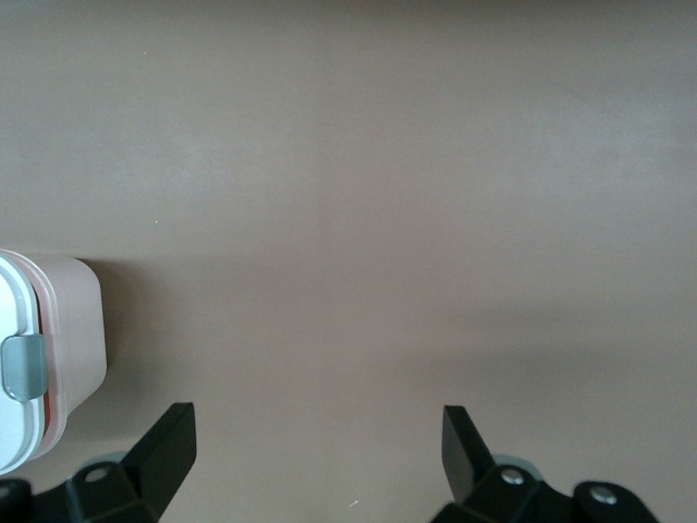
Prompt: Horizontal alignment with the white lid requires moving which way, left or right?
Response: left

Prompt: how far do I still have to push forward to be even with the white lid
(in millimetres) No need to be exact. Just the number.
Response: 252

